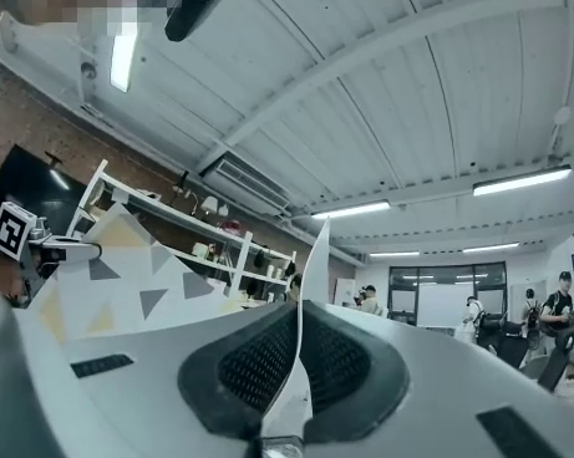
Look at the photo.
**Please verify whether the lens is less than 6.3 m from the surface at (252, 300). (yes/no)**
Yes

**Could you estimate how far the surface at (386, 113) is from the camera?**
1.36 m

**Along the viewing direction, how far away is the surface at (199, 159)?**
2.74 m

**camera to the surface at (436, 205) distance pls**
2.46 m

